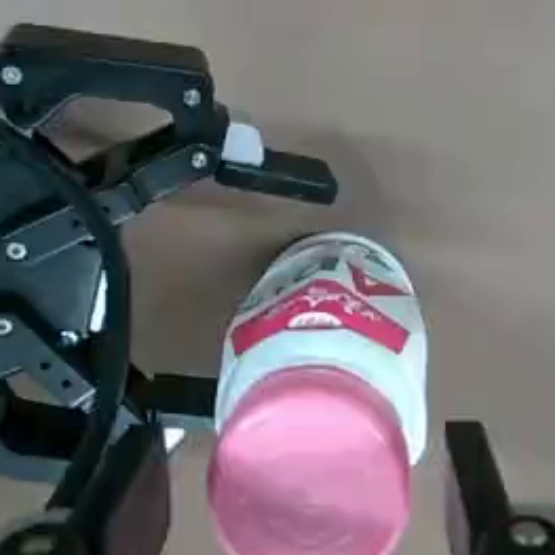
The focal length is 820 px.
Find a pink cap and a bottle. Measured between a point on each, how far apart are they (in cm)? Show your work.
Pink cap: at (307, 477), depth ≈ 14.3 cm
Bottle: at (321, 391), depth ≈ 14.6 cm
Gap in the image plane ≈ 1.5 cm
Depth gap = 14.6 - 14.3 = 0.3 cm
Distance = √(gap in the image plane² + depth gap²) = √(1.5² + 0.3²) = 1.5 cm
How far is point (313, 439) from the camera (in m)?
0.143
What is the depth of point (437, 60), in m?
0.355
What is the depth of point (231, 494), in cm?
14.3
